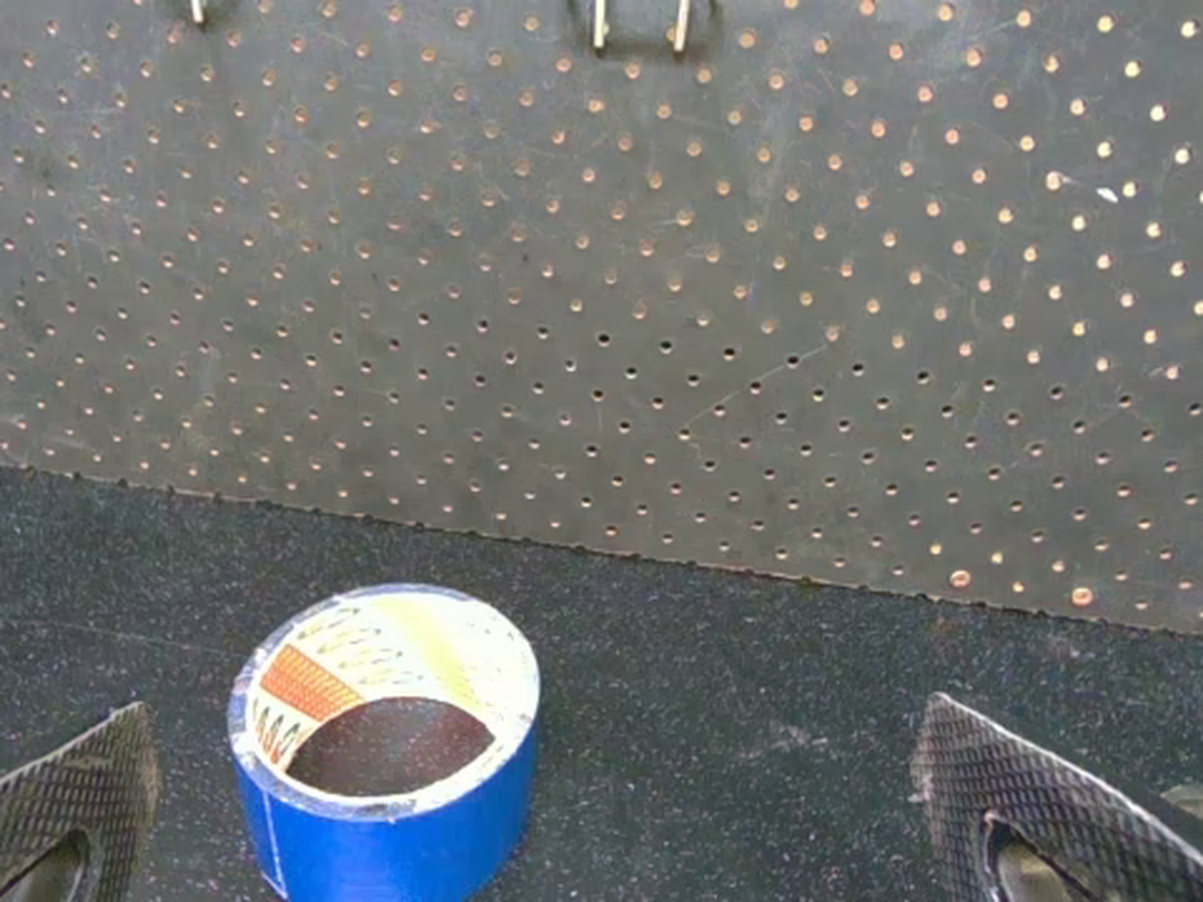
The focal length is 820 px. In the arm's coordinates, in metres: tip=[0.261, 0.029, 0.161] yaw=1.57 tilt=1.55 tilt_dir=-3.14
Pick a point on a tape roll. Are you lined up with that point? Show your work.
Tape roll: pixel (387, 737)
Where the gripper would land, going straight down: below the image
Gap right in the image ~ -0.045 m
Gap up in the image ~ 0.127 m
Image right, in the arm's axes = (cos(yaw), sin(yaw)) = (cos(1.57), sin(1.57)) = (0.001, 1.000)
Image up, in the arm's axes = (-sin(yaw), cos(yaw)) = (-1.000, 0.001)
Move = gap right * image right + gap up * image up = -0.045 * (0.001, 1.000) + 0.127 * (-1.000, 0.001) = (-0.127, -0.045) m
Goal = tip + move = (0.261, 0.029) + (-0.127, -0.045) = (0.134, -0.016) m
Distance to move = sqrt((-0.127)**2 + (-0.045)**2) = 0.135 m
Lined up (within 0.02 m)? 0.135 >= 0.02, so no
